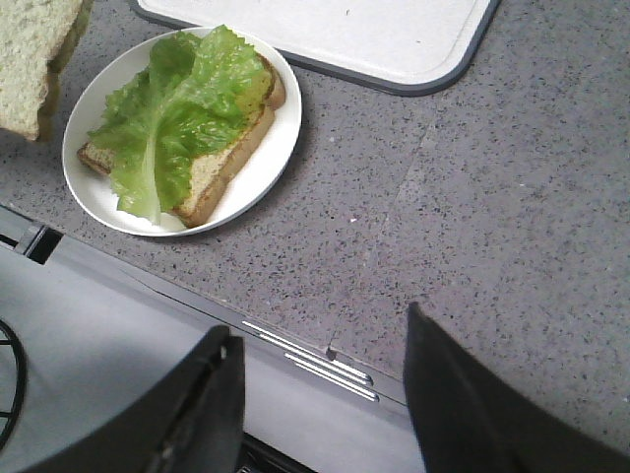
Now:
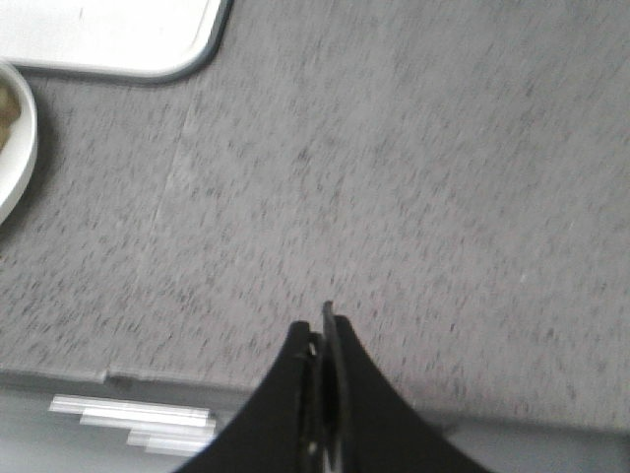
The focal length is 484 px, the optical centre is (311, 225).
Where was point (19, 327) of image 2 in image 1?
[264, 289]
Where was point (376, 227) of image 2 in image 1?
[603, 288]
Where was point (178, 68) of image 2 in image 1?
[429, 82]
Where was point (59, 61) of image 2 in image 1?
[324, 57]
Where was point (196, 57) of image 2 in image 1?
[448, 74]
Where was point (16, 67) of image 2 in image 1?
[286, 58]
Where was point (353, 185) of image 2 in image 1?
[587, 238]
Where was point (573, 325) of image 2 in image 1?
out of view
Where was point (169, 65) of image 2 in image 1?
[421, 76]
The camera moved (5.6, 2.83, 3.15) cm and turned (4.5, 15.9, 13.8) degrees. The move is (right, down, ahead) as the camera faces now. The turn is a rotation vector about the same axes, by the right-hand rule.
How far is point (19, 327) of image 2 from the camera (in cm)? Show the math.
Match in image 1: (264, 289)
Lens distortion: small
Corrected for the turn = (264, 289) rotated by (-4.5, -15.9, -13.8) degrees = (144, 361)
Parallax in x = 144 − 19 = 125 px
Pixels from centre = 144 − 311 = -167 px
Depth = (focal length × move right − pixels from centre × move ahead) / parallax = (484 × 5.6 − (-167) × 3.15) / 125 = (2710.4 − (-526.05)) / 125 = 3236.45 / 125 = 25.9 cm
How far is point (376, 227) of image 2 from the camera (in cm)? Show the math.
Match in image 1: (603, 288)
Lens distortion: small
Corrected for the turn = (603, 288) rotated by (-4.5, -15.9, -13.8) degrees = (455, 268)
Parallax in x = 455 − 376 = 79 px
Pixels from centre = 455 − 311 = 144 px
Depth = (focal length × move right − pixels from centre × move ahead) / parallax = (484 × 5.6 − 144 × 3.15) / 79 = (2710.4 − 453.6) / 79 = 2256.8 / 79 = 28.6 cm
